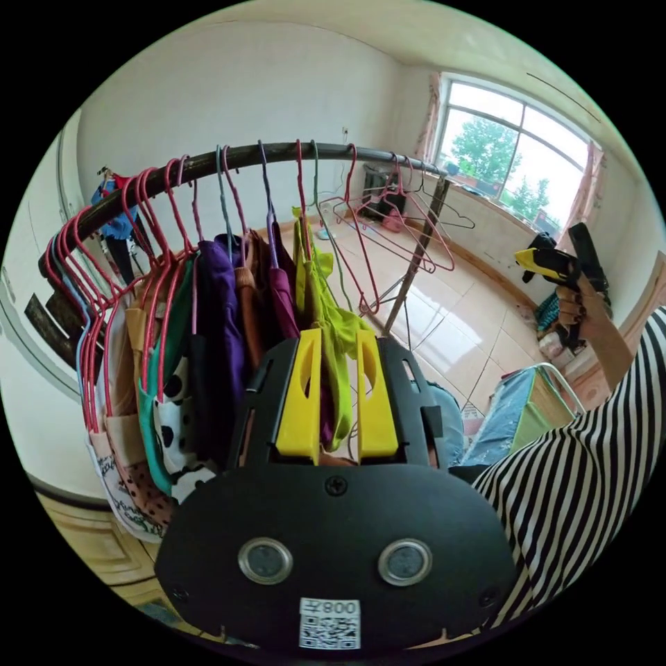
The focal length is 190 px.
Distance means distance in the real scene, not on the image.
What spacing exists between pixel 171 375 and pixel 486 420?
5.752ft

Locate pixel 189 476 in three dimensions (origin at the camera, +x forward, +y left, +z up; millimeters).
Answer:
(155, 172, -162)

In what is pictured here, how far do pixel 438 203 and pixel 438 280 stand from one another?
186.3 centimetres

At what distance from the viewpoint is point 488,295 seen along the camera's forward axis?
2.336m

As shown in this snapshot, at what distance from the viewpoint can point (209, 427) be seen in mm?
189

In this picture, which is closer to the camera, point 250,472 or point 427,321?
point 250,472

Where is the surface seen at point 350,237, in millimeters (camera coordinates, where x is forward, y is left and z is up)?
(2823, -241, 1582)

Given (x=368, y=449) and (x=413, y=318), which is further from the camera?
(x=413, y=318)

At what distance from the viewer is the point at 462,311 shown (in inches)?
83.67

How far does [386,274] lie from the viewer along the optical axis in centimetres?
234.0

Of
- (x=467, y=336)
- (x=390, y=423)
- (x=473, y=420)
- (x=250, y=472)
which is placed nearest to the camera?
(x=250, y=472)

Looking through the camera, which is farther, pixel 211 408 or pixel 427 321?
pixel 427 321

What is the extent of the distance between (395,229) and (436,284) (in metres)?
1.322

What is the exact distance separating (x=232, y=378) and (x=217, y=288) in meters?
0.134

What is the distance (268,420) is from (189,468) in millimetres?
220

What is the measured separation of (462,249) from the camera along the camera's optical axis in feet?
8.968

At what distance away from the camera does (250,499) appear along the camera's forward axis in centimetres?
4.1

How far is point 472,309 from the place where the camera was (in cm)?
215.6

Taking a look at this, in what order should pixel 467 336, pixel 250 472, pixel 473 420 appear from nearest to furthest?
pixel 250 472
pixel 473 420
pixel 467 336

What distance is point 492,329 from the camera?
1.985m

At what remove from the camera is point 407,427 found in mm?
67

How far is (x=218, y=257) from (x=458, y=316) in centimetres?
246.7

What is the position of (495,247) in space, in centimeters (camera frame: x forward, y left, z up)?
(225.2, -253.0, 143.9)
